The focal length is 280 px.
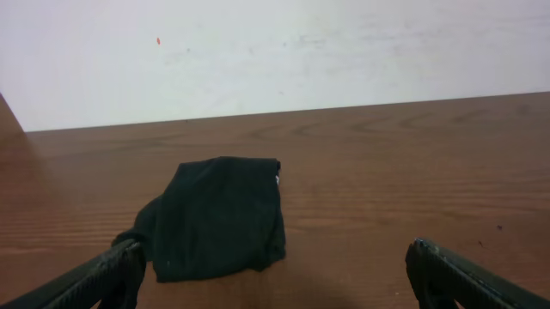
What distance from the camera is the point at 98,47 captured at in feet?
1.76

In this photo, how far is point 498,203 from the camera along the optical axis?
0.33m

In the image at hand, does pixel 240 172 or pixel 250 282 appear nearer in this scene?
pixel 250 282

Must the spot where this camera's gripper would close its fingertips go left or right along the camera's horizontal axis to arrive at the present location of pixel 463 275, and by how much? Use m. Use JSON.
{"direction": "right", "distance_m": 0.048}

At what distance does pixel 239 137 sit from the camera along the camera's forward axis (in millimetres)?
527

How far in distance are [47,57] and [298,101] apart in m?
0.51

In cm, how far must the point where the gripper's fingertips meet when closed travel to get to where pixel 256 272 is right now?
20.1

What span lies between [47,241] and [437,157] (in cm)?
53.9

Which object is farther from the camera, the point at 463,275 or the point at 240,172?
the point at 240,172

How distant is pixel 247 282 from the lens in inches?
10.56

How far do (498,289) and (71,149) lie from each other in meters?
0.65

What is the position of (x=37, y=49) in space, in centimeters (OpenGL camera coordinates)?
(-46.5, 20.5, -53.4)

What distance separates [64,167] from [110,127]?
0.16 metres

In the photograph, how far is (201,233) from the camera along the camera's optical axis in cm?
30.5

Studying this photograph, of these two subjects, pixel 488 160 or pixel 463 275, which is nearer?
pixel 463 275

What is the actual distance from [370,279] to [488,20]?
570 millimetres

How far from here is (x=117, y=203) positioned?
1.255 ft

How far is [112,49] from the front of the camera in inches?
21.22

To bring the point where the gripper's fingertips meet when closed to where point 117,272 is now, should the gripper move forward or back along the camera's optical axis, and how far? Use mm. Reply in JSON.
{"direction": "back", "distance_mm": 17}

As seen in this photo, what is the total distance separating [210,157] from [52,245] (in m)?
0.23

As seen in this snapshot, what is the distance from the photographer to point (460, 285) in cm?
7.0

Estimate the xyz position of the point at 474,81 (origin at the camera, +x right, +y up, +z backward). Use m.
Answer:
(0.427, 0.160, -0.598)

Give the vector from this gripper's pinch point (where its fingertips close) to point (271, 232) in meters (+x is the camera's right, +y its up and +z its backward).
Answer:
(-0.006, -0.053, -0.217)

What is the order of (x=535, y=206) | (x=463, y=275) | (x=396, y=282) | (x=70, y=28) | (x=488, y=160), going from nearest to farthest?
(x=463, y=275)
(x=396, y=282)
(x=535, y=206)
(x=488, y=160)
(x=70, y=28)

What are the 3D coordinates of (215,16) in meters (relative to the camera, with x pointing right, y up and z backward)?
(-0.116, 0.258, -0.517)

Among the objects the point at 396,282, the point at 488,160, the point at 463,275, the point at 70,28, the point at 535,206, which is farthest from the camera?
the point at 70,28

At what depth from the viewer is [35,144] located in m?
0.56
